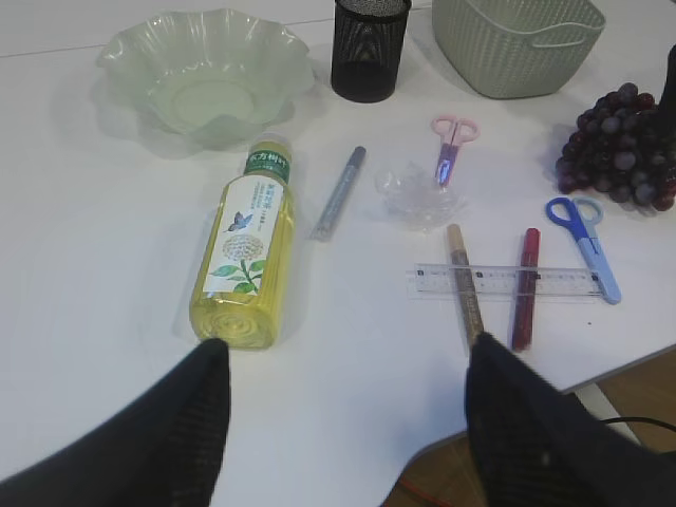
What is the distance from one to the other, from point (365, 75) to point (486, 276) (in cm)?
27.5

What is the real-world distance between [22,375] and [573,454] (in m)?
0.39

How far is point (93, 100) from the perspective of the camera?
1.868 ft

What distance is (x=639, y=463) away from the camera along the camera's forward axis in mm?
71

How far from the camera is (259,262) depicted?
1.208 ft

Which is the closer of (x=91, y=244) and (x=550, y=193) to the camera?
(x=91, y=244)

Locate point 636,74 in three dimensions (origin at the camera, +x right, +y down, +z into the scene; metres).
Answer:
(0.397, -0.215, 0.698)

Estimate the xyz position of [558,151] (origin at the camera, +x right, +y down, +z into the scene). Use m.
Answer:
(0.242, -0.093, 0.576)

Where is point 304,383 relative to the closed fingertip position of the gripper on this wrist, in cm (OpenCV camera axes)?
(-2.7, 7.5, 25.5)

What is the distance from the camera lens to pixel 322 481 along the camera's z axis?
0.34 m

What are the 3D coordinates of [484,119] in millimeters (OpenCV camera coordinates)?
(169, -135, 605)

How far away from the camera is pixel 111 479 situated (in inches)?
2.65

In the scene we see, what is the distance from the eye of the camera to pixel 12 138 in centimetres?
52.0

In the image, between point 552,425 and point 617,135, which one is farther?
point 617,135

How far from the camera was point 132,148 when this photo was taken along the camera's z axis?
52.4 centimetres

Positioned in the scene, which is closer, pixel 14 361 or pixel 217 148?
pixel 14 361

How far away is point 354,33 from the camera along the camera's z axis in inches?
21.67

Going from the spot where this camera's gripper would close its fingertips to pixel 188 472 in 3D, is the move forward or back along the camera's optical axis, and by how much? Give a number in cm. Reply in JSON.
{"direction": "back", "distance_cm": 2.8}

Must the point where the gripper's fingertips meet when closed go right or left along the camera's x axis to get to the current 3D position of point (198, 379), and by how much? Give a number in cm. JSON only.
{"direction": "left", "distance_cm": 2.8}

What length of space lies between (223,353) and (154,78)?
1.758ft

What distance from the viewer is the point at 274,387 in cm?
37.2

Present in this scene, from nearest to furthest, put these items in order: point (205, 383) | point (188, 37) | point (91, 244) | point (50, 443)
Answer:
point (205, 383)
point (50, 443)
point (91, 244)
point (188, 37)

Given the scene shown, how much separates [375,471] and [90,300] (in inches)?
9.81

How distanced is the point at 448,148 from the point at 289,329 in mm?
276

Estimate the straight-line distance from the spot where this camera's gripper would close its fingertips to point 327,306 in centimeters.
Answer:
30.1

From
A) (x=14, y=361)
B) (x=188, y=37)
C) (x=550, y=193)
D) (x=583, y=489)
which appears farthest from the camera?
(x=188, y=37)

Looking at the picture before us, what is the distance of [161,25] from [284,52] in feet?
0.45
